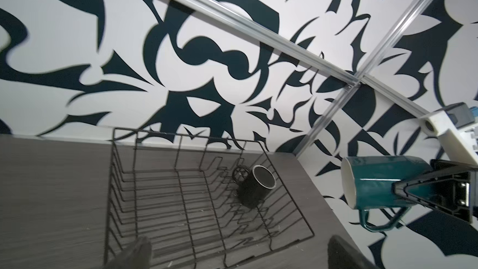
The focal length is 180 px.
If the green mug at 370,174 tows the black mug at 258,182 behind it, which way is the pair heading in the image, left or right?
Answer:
right
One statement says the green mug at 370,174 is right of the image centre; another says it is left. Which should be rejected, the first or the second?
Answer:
the second
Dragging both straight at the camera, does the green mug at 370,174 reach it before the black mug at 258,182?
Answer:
yes
